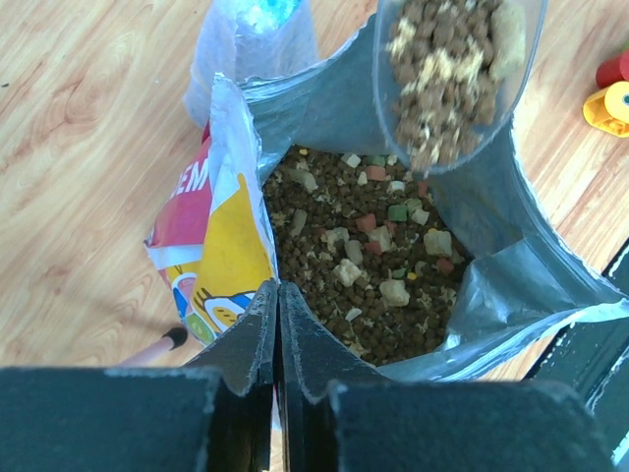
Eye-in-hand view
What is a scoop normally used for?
It is used for picking up and transferring loose material such as pellets or grains.
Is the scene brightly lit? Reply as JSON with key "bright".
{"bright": true}
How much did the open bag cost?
The photo doesn't show a price, so I can't tell what the bag cost.
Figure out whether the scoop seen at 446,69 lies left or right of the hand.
right
